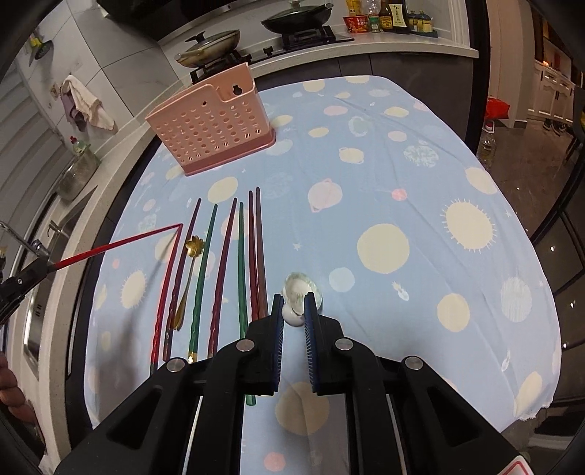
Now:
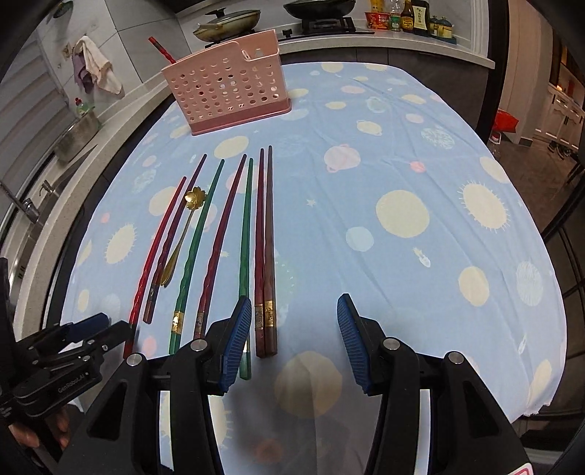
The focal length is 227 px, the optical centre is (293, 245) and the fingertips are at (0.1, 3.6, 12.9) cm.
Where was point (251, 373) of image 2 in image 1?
[256, 400]
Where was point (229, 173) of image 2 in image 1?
[222, 219]
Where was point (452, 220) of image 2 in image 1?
[433, 247]
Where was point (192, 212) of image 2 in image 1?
[194, 259]
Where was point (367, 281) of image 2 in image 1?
[349, 319]
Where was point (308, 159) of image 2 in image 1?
[293, 200]
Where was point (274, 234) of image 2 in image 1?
[266, 281]
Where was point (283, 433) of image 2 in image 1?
[284, 447]
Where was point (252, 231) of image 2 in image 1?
[247, 277]
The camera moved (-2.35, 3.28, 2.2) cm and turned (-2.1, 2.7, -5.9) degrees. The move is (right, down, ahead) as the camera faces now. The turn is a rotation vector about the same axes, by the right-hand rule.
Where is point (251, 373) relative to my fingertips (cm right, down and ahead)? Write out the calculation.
Same point in image 1: (256, 400)
Lens distortion: too large to triangulate
Estimated depth ≈ 14.1 cm
Right of the camera ≈ -3.0 cm
Down from the camera ≈ 9.1 cm
Offset = (right, down, depth) − fingertips = (-3.0, 9.1, 14.1) − (0.1, 3.6, 12.9) = (-3.1, 5.5, 1.2) cm
Between the fingers? no
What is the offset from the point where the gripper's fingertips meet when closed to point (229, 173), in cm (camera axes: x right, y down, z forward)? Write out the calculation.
Same point in image 1: (222, 219)
Lens distortion: too large to triangulate
Estimated depth ≈ 25.9 cm
Right of the camera ≈ -7.9 cm
Down from the camera ≈ -8.8 cm
Offset = (right, down, depth) − fingertips = (-7.9, -8.8, 25.9) − (0.1, 3.6, 12.9) = (-8.0, -12.4, 13.0) cm
Between the fingers? no
